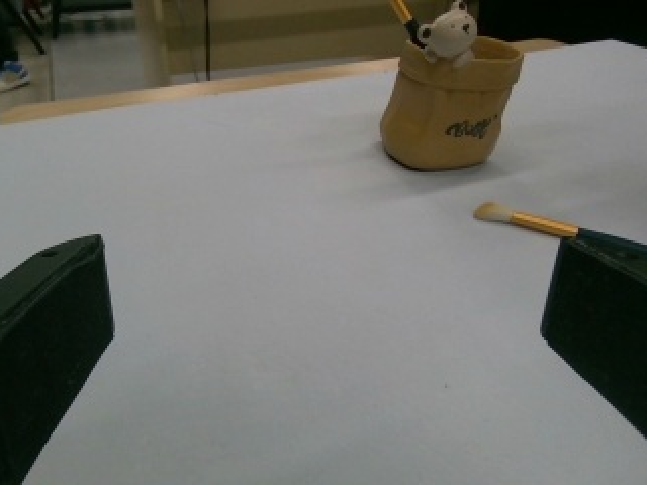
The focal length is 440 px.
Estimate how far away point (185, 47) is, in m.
1.467
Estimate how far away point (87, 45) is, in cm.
290.6
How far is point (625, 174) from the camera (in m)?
0.318
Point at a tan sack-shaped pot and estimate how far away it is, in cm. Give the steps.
Location: (439, 126)
Opposite edges: (395, 86), (500, 117)
Size in pixels = √((500 − 395)² + (117 − 86)²) = 109 px
True size ≈ 7.4 cm
Distance = focal length × true size ÷ size in pixels = 440 × 7.4 ÷ 109 = 29.9 cm
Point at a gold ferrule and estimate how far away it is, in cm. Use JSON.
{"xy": [552, 227], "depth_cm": 25.7}
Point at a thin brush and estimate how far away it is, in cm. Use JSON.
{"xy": [494, 213], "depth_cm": 26.8}
